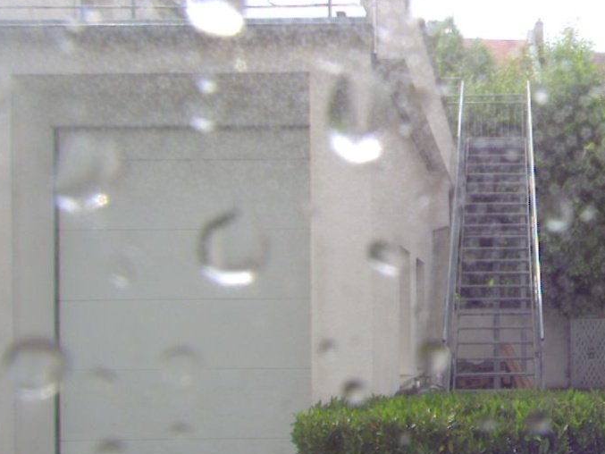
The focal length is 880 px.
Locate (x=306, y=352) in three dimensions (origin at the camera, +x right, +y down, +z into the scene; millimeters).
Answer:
(54, 1090, 8139)

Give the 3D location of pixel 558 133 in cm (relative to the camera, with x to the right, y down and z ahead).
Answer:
(533, -195, 1809)

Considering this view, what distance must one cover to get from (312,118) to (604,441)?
414cm

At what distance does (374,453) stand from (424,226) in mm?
6585

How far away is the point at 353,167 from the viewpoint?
295 inches

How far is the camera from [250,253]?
835 centimetres

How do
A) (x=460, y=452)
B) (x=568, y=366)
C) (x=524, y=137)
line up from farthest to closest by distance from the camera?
(x=568, y=366) > (x=524, y=137) > (x=460, y=452)

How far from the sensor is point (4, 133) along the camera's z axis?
819 centimetres

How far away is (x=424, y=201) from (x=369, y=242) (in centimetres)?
451

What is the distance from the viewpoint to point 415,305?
10.5m

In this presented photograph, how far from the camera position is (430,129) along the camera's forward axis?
9978mm

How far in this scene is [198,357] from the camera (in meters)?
8.36

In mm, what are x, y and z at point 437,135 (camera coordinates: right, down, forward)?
(1636, -1081, 10741)

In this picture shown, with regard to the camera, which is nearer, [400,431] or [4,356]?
[400,431]

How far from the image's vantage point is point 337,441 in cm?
538

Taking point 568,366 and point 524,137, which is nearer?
point 524,137

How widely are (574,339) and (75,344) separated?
1126 centimetres

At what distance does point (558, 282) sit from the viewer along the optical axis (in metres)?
17.4

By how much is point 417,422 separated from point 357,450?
40 cm

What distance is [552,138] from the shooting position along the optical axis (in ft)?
59.1

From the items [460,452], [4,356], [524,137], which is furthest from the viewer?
[524,137]

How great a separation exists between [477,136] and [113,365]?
1197 cm
